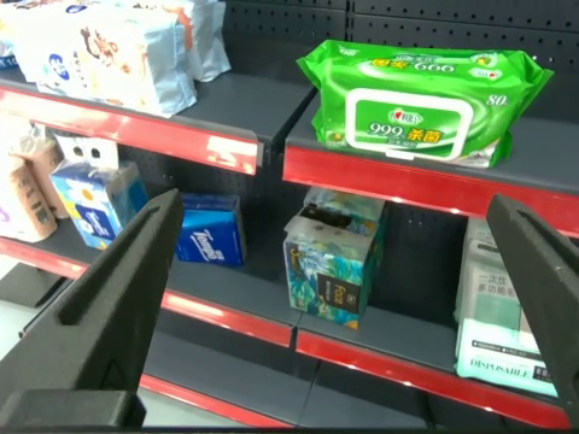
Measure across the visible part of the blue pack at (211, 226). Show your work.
True span ≈ 15.3 cm
Opposite edges: (210, 261), (213, 195)
Span in the image = √((213 - 210)² + (261 - 195)²) = 66 px
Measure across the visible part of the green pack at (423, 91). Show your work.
True span ≈ 10.7 cm
Opposite edges: (419, 157), (426, 49)
Span in the image = √((426 - 419)² + (157 - 49)²) = 108 px
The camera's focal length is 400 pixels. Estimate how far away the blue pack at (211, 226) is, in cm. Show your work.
Depth = focal length × true span / span in the image = 400 × 15.3 / 66 = 92.7 cm
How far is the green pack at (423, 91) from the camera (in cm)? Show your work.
Depth = focal length × true span / span in the image = 400 × 10.7 / 108 = 39.6 cm
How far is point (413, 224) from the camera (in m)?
0.885
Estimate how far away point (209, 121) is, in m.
0.501
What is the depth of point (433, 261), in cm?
85.5
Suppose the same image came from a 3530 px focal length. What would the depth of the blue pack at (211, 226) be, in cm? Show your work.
Depth = focal length × true span / span in the image = 3530 × 15.3 / 66 = 818.3 cm
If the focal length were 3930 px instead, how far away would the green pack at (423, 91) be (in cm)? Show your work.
Depth = focal length × true span / span in the image = 3930 × 10.7 / 108 = 389.4 cm
